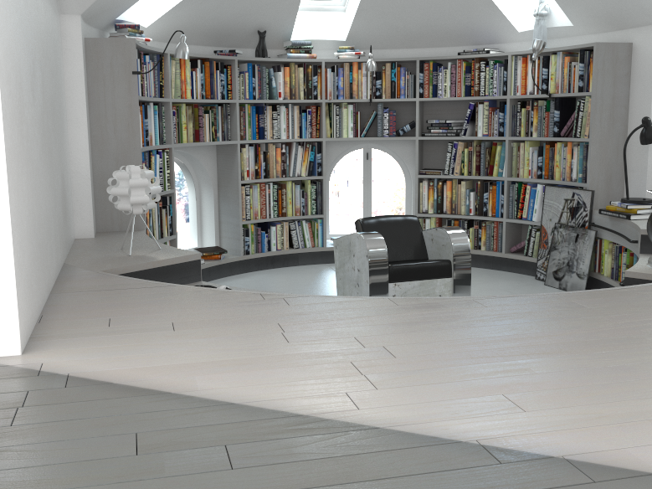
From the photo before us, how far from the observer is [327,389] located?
2.19 meters

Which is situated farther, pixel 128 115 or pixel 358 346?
pixel 128 115

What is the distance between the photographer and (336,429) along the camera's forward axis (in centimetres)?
191

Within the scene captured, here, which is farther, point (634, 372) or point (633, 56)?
point (633, 56)

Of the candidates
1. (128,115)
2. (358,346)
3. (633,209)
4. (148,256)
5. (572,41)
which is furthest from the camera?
(572,41)

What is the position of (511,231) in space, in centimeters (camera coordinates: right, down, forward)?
(179, -13, 722)

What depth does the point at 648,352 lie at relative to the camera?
252 cm

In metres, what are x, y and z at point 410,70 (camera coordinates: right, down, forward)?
(0.87, -1.78, 7.63)

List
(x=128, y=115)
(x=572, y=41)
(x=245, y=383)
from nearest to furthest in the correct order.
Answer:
(x=245, y=383)
(x=128, y=115)
(x=572, y=41)

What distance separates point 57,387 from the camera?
87.3 inches

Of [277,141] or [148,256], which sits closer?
[148,256]

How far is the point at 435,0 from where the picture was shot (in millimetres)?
6923

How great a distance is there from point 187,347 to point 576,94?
15.9ft

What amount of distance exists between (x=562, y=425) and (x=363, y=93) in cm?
585

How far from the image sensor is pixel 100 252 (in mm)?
4485

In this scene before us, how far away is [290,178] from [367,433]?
562cm

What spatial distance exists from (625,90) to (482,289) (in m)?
2.02

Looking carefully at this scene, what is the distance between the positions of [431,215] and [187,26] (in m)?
2.98

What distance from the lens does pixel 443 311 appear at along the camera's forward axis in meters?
3.05

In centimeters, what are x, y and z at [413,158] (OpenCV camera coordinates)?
(91, -90, 781)

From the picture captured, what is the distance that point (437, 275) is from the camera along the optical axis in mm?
5431

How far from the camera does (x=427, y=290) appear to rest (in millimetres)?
5409

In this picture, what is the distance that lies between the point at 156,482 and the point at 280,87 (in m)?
5.93
